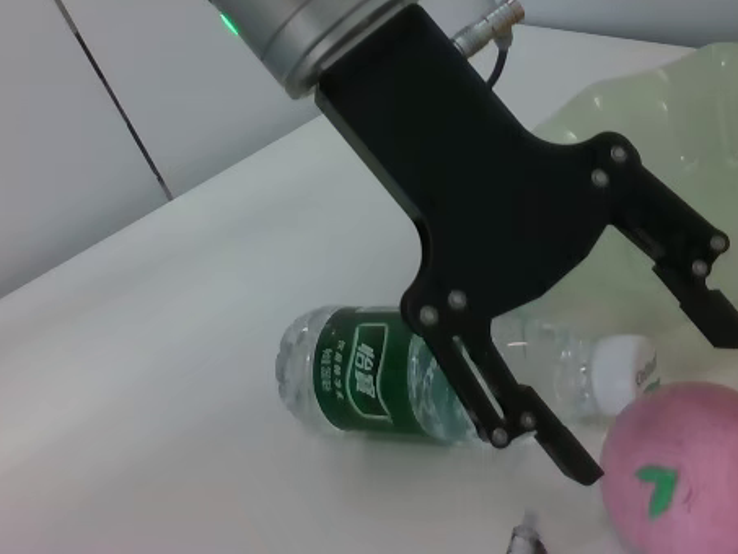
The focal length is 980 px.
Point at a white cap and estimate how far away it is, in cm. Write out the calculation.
Position in the image: (623, 367)
Endpoints: (590, 380), (657, 368)
Size in the image = √((657 - 590)² + (380 - 368)²) = 68 px
Actual size ≈ 2.7 cm
Distance from the camera = focal length · actual size / size in the image = 980 · 2.7 / 68 = 38.9 cm
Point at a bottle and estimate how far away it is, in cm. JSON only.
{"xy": [354, 370], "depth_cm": 44.6}
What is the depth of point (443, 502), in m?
0.423
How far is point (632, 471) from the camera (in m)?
0.339
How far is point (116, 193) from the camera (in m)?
0.907
